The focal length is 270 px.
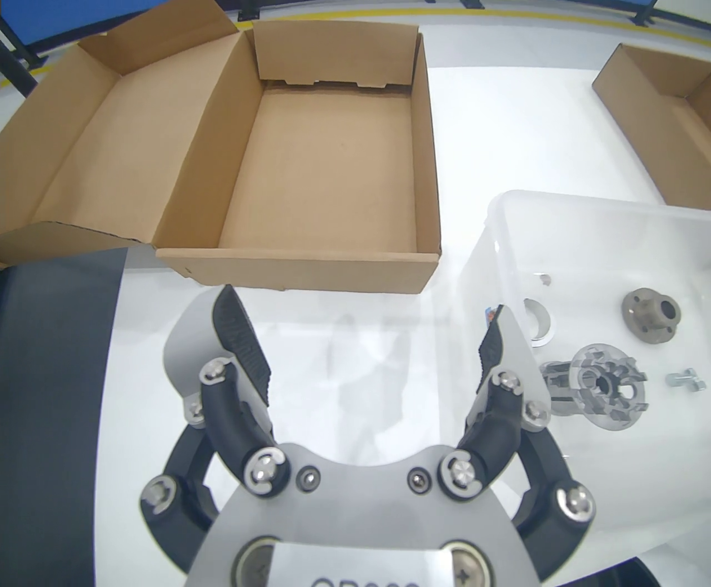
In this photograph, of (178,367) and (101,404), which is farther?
(101,404)

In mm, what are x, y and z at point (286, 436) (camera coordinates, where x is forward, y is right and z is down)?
(212, -51, 114)

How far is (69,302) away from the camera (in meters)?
0.26

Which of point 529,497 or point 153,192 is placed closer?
point 529,497

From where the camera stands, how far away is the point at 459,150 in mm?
317

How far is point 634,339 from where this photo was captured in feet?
0.77

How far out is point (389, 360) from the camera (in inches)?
9.04

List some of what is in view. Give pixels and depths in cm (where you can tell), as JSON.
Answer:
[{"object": "clear bin", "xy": [589, 202]}, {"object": "flanged hub", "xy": [650, 314]}, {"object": "toothed wheel", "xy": [601, 387], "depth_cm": 16.9}, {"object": "small bolt", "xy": [686, 380]}]

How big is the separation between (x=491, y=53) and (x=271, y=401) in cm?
182.3

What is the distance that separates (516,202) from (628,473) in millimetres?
244

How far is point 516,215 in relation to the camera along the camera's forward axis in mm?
182

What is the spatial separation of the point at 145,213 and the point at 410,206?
0.25 meters

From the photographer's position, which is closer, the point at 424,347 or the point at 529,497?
the point at 529,497

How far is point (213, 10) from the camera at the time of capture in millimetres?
286

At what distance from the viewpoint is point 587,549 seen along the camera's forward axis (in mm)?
178

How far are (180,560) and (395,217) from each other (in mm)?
278

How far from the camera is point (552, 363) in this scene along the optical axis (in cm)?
21.9

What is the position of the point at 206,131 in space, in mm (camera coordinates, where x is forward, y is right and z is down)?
(260, -145, -166)
